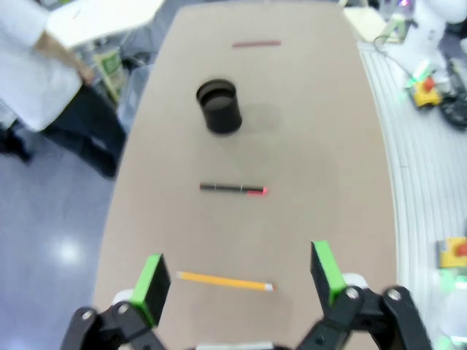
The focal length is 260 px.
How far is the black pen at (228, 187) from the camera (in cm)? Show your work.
Actual size ≈ 13.4 cm
Endpoints: (200, 185), (267, 191)
Size in the image = √((267 - 200)² + (191 - 185)²) = 67 px
Depth = focal length · actual size / size in the image = 260 · 13.4 / 67 = 52.0 cm
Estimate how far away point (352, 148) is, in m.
0.530
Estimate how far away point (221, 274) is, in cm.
46.4
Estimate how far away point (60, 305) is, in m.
1.380
